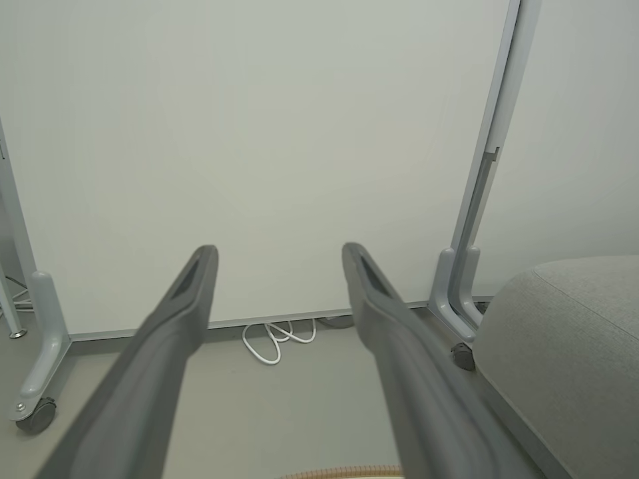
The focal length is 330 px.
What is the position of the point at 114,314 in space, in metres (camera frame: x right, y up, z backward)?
(-0.468, -0.173, -0.708)

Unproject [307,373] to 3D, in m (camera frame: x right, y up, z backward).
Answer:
(-0.029, -0.316, -0.775)

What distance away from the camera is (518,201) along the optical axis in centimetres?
88.5

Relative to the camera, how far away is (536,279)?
59.4 cm

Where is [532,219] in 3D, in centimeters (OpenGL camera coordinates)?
(57.8, 5.6, -92.2)

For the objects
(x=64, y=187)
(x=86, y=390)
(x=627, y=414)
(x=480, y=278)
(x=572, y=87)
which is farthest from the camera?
(x=480, y=278)

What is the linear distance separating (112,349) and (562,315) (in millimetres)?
940

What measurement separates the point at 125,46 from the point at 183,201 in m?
0.293

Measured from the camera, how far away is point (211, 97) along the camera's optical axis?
0.582 metres

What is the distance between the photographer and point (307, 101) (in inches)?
25.01

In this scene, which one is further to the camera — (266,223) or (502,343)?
(266,223)

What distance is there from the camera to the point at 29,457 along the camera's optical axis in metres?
0.524

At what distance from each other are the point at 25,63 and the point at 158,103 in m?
0.221

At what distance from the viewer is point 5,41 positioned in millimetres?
456

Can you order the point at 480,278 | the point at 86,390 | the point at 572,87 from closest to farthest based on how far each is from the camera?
the point at 86,390 → the point at 572,87 → the point at 480,278

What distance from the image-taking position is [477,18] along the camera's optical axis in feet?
2.160

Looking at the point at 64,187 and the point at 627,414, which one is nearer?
the point at 627,414

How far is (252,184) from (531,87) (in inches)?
26.30

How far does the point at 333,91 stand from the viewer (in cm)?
64.0

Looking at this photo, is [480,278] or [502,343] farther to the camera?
[480,278]

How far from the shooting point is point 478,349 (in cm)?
68.5

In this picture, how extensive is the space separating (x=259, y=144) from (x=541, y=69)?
654mm

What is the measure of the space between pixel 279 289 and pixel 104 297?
1.303 feet
